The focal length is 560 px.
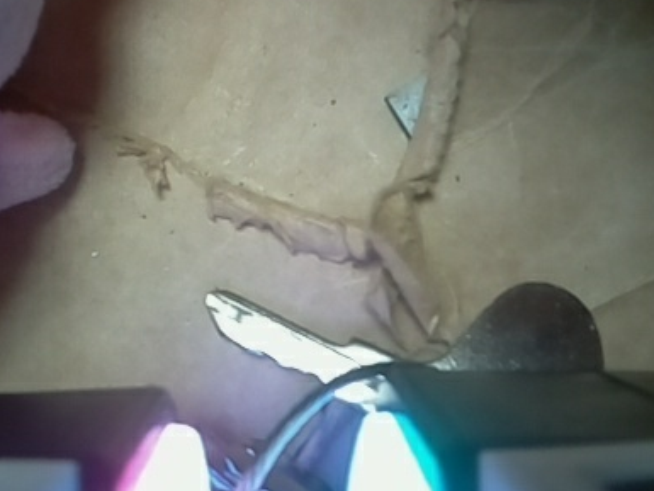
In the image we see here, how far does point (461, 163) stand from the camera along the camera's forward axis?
77 millimetres

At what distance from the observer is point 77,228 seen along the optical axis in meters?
0.077

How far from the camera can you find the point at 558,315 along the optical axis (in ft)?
0.248

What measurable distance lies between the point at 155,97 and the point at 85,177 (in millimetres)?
15

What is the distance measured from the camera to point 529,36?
76 millimetres

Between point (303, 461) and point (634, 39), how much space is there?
7.2 centimetres

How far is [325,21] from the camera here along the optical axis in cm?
8.0

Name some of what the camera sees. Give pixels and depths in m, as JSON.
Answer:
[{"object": "silver keys", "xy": [299, 344], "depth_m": 0.076}]

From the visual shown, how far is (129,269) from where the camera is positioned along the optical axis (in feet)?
0.251

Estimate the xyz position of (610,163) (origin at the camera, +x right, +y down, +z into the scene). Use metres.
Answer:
(0.037, -0.011, 0.077)

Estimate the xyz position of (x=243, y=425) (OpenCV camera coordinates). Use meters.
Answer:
(-0.011, 0.024, 0.076)

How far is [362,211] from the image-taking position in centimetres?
7.8

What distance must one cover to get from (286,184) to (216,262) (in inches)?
0.57

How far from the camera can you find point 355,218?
0.078 metres
